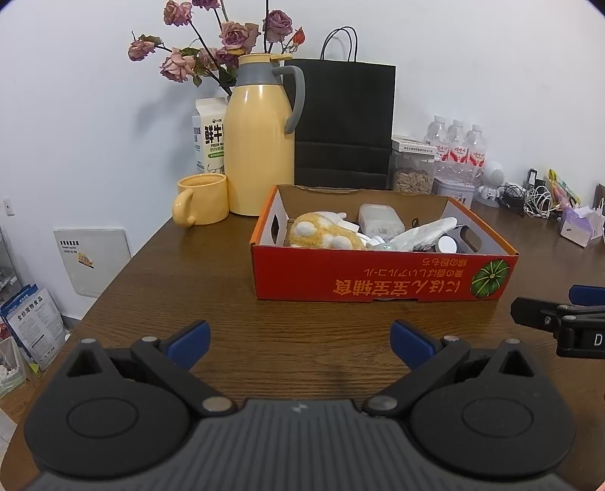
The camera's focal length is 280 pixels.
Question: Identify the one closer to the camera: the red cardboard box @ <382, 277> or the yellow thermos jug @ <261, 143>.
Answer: The red cardboard box.

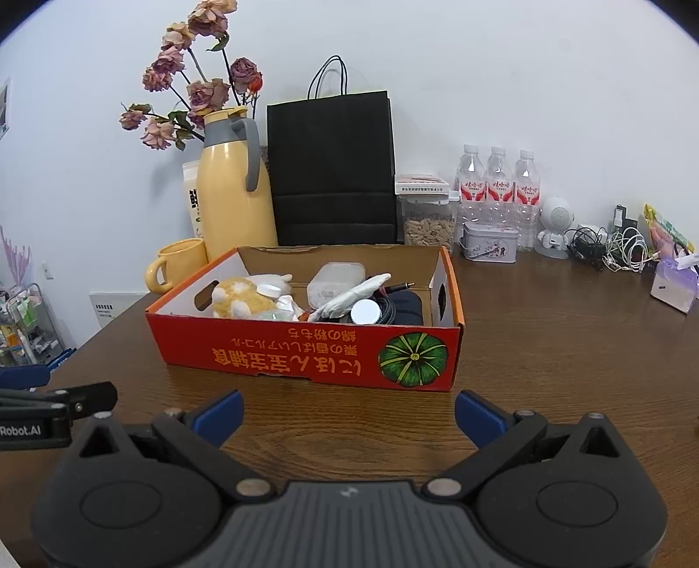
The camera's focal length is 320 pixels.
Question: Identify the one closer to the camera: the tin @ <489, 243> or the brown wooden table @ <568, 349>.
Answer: The brown wooden table.

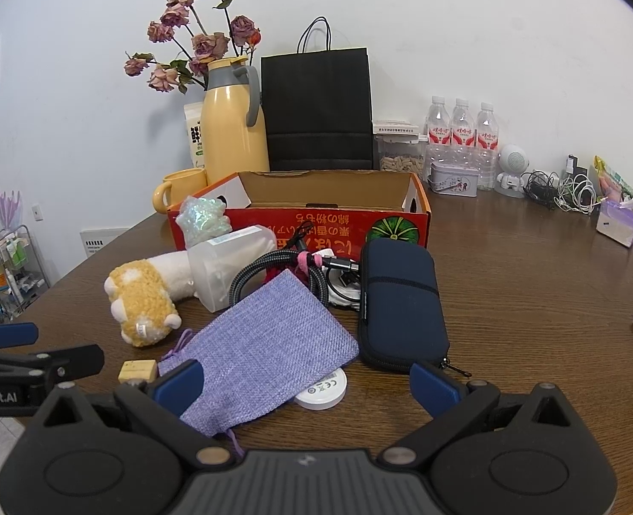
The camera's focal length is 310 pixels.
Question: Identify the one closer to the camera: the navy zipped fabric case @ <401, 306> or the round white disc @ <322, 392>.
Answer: The round white disc.

